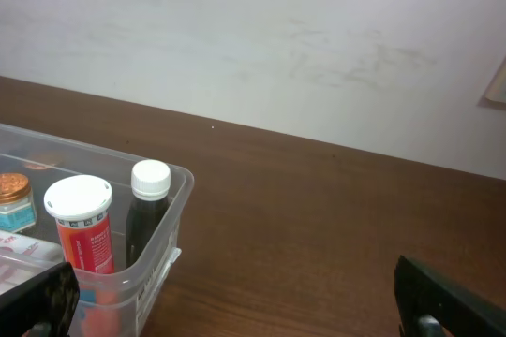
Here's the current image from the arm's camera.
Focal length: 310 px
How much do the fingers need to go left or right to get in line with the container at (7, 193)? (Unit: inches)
Left: 8.0 inches
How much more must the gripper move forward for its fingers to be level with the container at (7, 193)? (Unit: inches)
About 6.8 inches
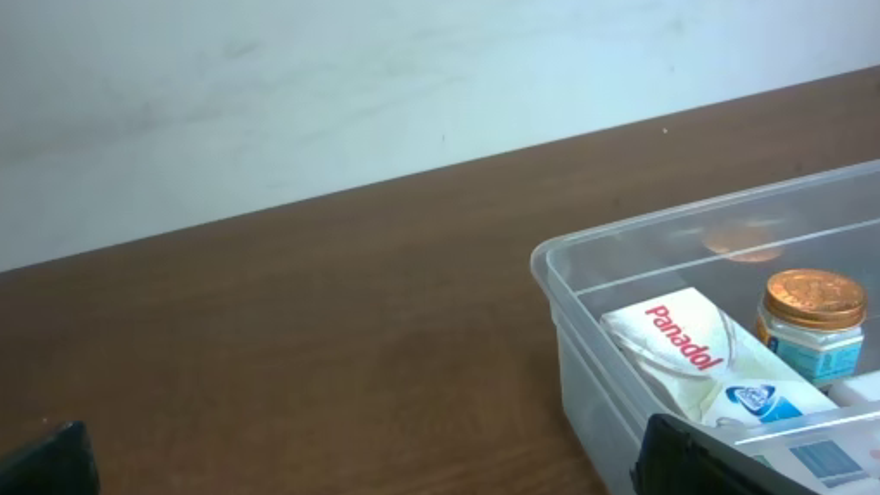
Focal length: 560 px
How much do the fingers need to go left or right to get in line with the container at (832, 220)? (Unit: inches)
Right: 9.5 inches
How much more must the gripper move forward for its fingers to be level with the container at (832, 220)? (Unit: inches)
About 7.8 inches
